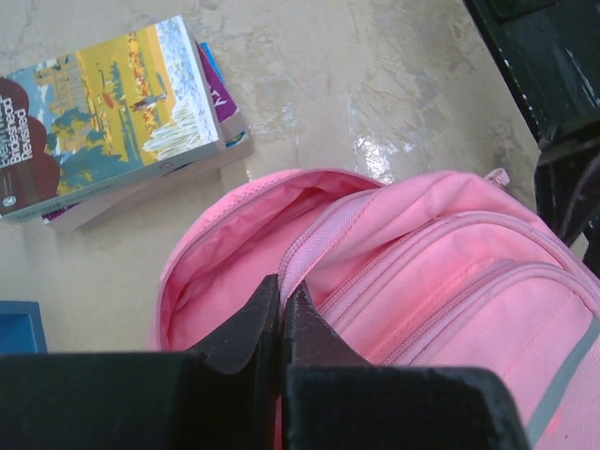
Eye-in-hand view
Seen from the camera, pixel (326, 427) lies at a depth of 3 centimeters.
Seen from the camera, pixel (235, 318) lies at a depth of 10 centimeters.
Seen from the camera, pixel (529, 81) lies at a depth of 37 centimeters.
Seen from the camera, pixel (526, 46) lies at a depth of 38 centimeters.
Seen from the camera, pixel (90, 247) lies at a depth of 36 centimeters.
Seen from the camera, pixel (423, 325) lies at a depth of 16 centimeters.
